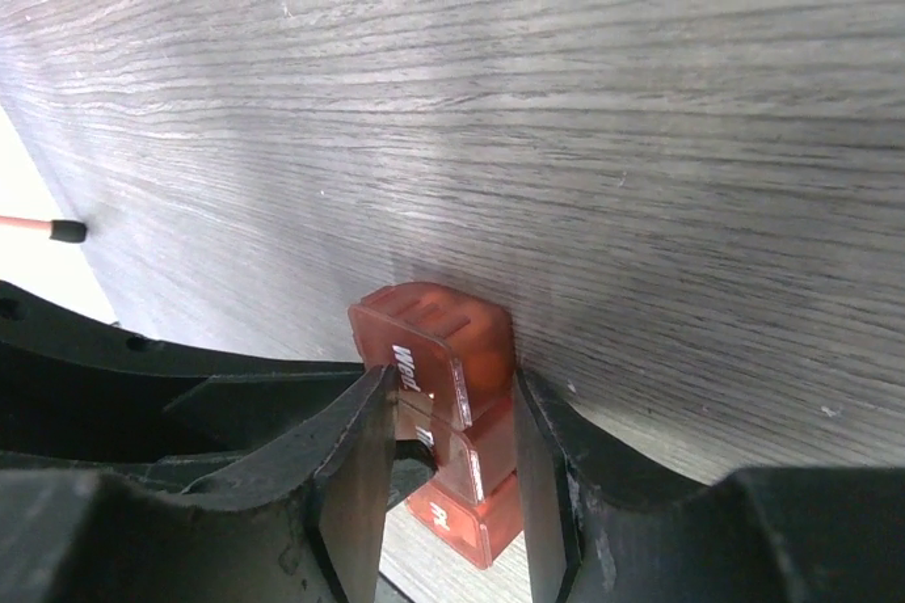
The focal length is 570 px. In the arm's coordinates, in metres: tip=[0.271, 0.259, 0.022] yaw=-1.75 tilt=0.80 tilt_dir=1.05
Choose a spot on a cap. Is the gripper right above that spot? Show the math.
Cap: at (426, 328)
Going straight down, the gripper lands at: (452, 380)
Gap right in the picture ≈ -0.003 m
Gap up in the picture ≈ 0.019 m
Picture right, in the arm's axes = (cos(yaw), sin(yaw)) = (cos(-1.75), sin(-1.75)) = (-0.178, -0.984)
Picture up, in the arm's axes = (-sin(yaw), cos(yaw)) = (0.984, -0.178)
Move = gap right × picture right + gap up × picture up = -0.003 × (-0.178, -0.984) + 0.019 × (0.984, -0.178) = (0.019, 0.000) m
Goal = tip + move = (0.271, 0.259) + (0.019, 0.000) = (0.290, 0.259) m
Distance to move = √(0.019² + 0.000²) = 0.019 m
Lined up (within 0.02 m)? 0.019 < 0.02, so yes
